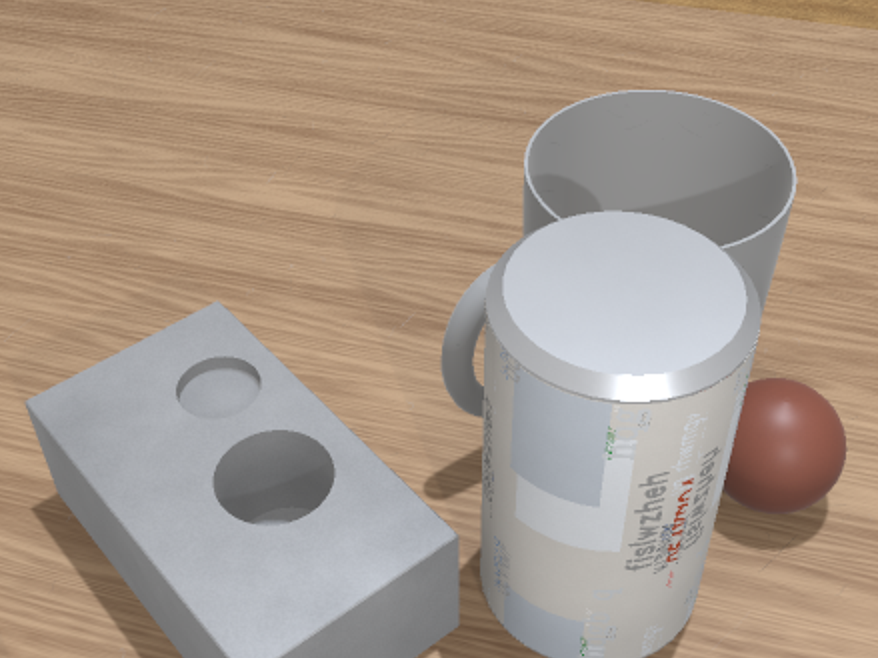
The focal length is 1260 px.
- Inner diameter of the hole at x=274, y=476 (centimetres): 3 centimeters
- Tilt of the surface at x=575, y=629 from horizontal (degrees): 90 degrees
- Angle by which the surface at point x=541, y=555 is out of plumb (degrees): 0 degrees
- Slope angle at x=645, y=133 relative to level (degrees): 89 degrees
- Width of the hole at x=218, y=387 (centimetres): 3 centimeters
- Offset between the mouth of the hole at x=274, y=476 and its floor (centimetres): 4 centimeters
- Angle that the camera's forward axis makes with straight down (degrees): 45 degrees
